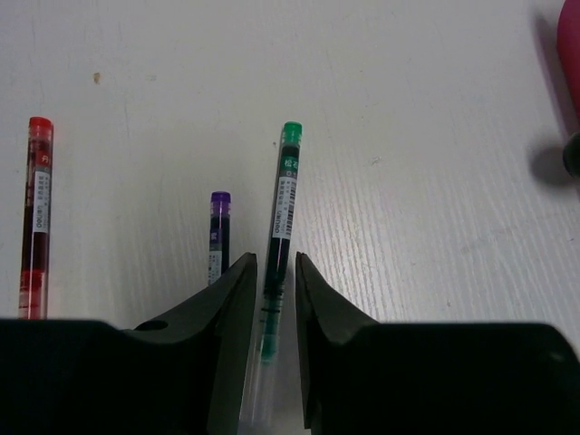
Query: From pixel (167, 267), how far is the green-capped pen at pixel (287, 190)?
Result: About 69 mm
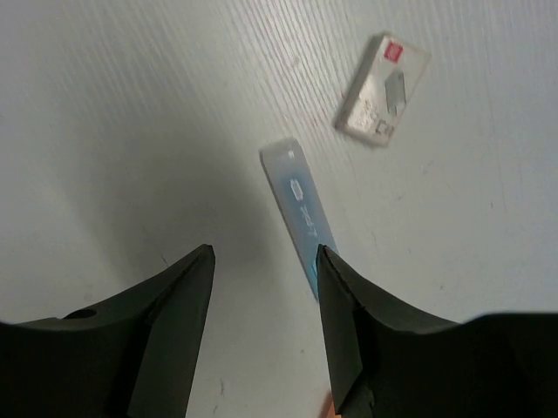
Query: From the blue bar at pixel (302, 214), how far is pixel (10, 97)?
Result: About 172 mm
